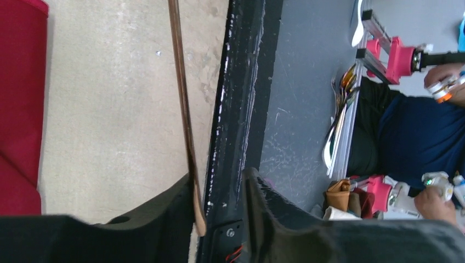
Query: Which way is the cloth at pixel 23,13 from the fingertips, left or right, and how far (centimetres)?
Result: About 14.7 centimetres to the left, I think.
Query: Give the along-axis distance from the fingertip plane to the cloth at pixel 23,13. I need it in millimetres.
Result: Around 98 millimetres to go.
